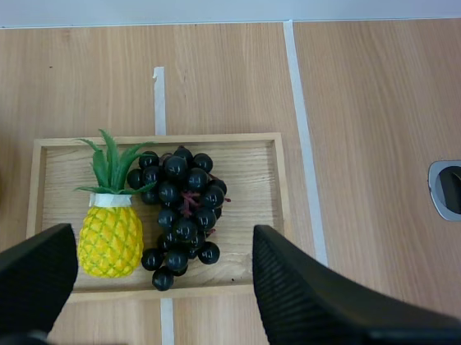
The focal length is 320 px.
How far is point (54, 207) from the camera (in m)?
0.331
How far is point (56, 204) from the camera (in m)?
0.332
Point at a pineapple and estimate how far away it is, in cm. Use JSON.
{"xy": [111, 236], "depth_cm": 27.1}
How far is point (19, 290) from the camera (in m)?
0.080
